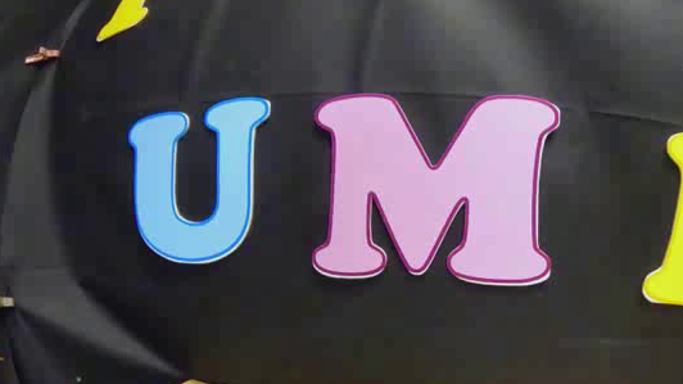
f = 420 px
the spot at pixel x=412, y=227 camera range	568 mm
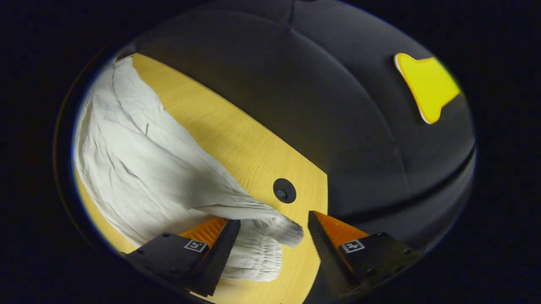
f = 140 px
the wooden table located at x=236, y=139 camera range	263 mm
